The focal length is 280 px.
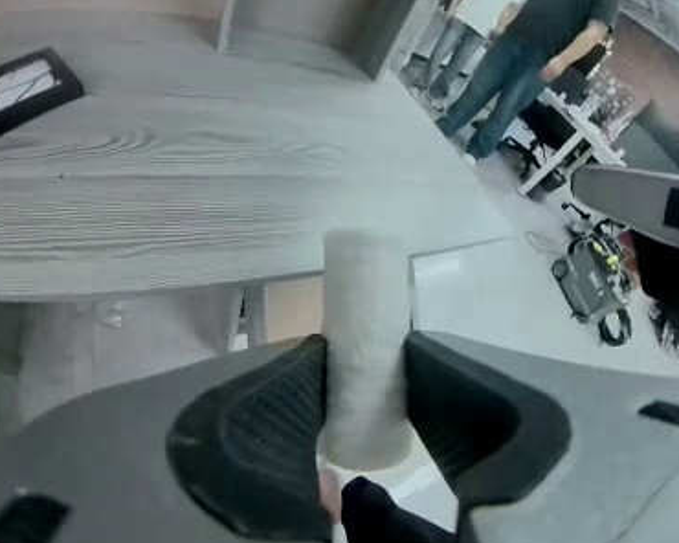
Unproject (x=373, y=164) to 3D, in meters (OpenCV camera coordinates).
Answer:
(0.035, -0.111, 0.273)

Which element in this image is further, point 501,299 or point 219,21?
point 501,299

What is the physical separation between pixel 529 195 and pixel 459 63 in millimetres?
1331

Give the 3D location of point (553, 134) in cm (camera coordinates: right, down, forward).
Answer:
(178.1, -104.0, 172.8)

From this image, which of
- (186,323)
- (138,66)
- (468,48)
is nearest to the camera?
(138,66)

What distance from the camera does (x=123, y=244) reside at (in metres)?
0.152

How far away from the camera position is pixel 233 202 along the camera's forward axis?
0.638 feet

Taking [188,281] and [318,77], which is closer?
[188,281]

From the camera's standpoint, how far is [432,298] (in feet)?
3.792

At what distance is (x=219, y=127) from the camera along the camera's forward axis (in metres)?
0.221

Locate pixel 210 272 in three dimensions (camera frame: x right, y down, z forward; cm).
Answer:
(-8.0, 0.3, 16.7)

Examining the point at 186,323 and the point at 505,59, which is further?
the point at 505,59

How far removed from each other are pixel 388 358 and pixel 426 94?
2777 millimetres

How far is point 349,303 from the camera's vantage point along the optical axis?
0.113 m

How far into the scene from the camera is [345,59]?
0.395 m

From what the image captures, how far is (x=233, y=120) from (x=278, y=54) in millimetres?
198

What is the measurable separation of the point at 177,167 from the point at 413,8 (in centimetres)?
39.5

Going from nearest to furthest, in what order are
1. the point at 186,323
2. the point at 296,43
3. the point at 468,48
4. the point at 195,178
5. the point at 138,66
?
the point at 195,178 → the point at 138,66 → the point at 296,43 → the point at 186,323 → the point at 468,48

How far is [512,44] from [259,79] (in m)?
1.892

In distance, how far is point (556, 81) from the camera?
54.19 inches

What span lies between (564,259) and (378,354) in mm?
1940

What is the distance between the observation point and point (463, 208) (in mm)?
294

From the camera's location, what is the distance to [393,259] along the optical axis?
112mm
